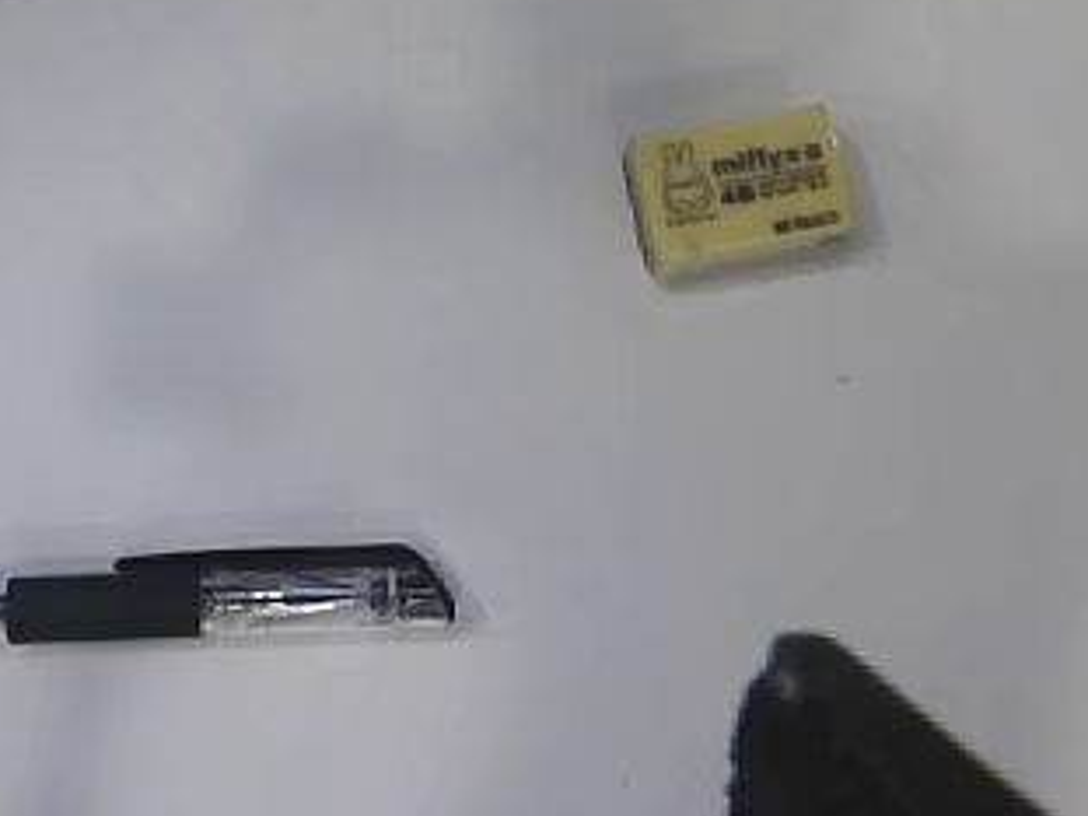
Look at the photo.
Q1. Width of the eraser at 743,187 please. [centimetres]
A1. around 2.4 centimetres

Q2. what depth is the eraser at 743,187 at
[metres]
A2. around 0.272 metres

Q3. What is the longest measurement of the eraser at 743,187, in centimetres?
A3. around 3.5 centimetres

